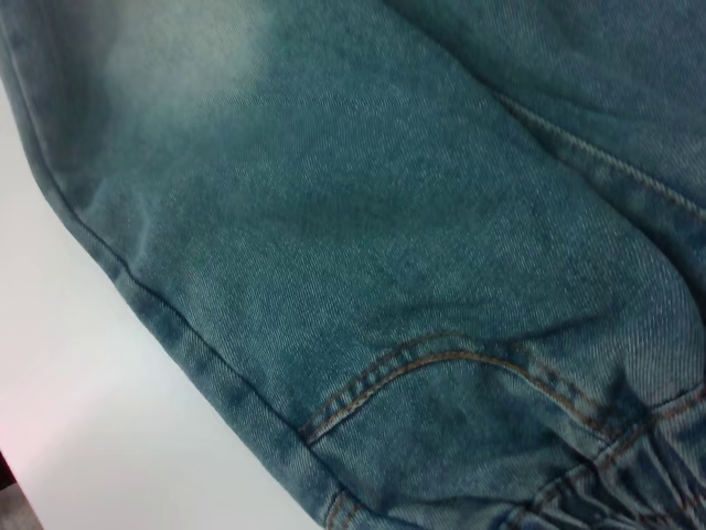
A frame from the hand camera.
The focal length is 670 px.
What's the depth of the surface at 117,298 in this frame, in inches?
The camera is 12.2 in from the surface at 117,298.
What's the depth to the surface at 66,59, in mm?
The surface at 66,59 sits about 340 mm away.
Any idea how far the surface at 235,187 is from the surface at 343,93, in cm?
Roughly 6.0 cm.
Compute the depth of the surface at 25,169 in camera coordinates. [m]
0.346 m.
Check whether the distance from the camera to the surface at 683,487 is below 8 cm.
No.
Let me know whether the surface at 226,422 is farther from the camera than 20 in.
No.
